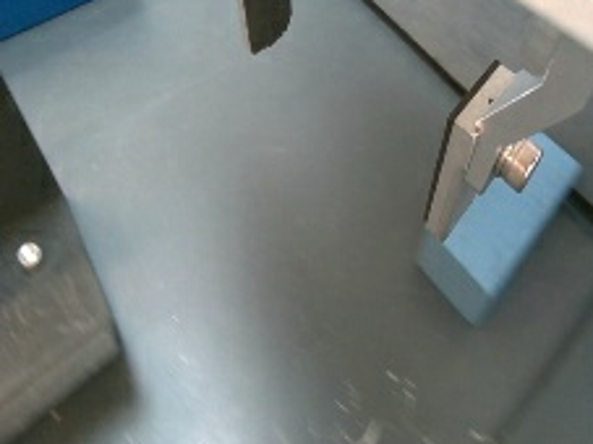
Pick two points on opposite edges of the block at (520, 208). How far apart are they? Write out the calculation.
Actual size ≈ 10.3 cm
Endpoints: (439, 290), (570, 159)
Size in pixels = √((570 − 439)² + (290 − 159)²) = 185 px
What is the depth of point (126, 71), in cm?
29.0
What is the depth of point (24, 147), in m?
0.20
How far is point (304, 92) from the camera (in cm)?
29.2
